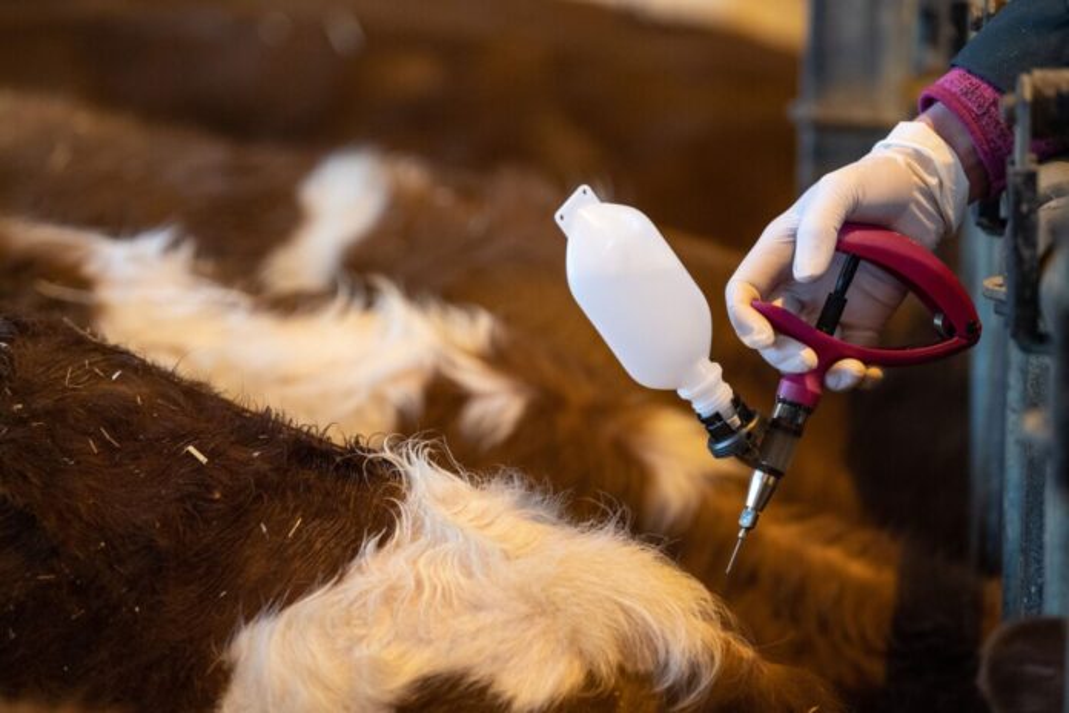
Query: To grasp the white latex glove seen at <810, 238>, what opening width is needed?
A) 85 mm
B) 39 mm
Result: A
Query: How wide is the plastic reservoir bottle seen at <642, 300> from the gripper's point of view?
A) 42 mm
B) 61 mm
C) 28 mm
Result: B
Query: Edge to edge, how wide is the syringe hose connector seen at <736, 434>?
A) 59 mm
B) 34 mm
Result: B
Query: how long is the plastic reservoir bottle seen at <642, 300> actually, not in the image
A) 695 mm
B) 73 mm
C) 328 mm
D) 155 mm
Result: D
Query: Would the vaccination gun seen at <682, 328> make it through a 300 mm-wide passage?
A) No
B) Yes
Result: B
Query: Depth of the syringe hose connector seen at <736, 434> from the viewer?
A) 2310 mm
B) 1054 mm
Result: B
